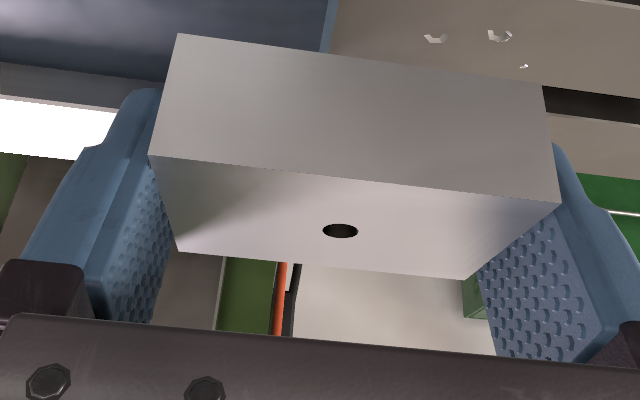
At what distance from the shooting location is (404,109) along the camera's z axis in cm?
10.6

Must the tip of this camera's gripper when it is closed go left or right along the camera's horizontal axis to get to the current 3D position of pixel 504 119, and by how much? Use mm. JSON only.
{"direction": "right", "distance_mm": 34}

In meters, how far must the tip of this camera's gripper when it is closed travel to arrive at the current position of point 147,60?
0.073

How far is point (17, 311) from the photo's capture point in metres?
0.070

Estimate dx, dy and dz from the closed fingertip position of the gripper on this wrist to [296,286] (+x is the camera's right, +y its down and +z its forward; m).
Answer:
(-0.042, 0.142, 0.665)

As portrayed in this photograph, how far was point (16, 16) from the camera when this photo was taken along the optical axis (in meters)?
0.143

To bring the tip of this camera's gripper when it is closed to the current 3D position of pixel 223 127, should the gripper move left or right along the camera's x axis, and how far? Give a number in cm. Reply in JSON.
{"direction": "left", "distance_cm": 2.4}

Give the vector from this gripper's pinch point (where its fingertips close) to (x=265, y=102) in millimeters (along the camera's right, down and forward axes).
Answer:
(-16, -13, -29)

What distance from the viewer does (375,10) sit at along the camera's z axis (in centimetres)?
19.7

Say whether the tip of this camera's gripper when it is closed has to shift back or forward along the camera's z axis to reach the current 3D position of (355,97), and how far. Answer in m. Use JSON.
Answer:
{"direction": "back", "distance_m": 0.026}

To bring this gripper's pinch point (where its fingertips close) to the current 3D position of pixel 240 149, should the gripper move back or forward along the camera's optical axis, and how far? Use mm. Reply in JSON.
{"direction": "back", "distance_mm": 35}

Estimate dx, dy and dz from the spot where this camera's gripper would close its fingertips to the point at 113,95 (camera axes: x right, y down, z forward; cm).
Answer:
(-7.0, -2.6, 2.8)

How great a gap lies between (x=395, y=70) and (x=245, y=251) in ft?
0.197

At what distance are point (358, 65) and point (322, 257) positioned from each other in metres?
0.052

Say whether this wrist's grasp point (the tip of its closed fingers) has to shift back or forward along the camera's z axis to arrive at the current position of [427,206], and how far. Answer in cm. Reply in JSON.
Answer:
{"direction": "back", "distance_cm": 2.6}

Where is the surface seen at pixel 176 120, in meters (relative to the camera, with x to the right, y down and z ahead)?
(-0.027, -0.015, 0.097)

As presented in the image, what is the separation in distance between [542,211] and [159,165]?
77 mm

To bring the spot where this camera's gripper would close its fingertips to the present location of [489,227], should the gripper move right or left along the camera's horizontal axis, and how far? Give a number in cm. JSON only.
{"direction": "right", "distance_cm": 3.2}

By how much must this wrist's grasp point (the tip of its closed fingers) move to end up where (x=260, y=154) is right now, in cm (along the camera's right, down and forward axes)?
(-1.7, -0.2, -3.5)

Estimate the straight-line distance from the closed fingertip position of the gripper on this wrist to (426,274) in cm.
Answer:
3.8
